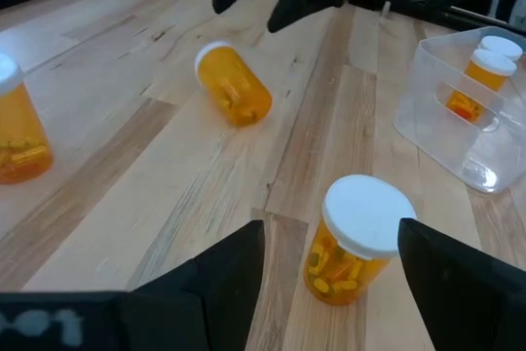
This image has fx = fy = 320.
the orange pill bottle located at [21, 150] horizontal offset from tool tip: Left by 18.5cm.
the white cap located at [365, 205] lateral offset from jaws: Right by 1.9cm.
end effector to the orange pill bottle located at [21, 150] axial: 8.9cm.
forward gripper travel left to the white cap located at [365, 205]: 4.5cm.
